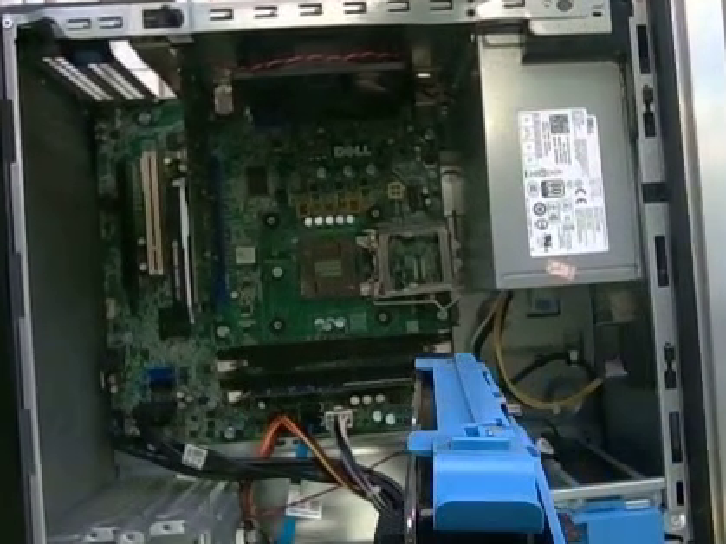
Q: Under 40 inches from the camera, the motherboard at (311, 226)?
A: yes
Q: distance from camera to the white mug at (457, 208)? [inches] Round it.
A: The camera can't see the white mug from here.
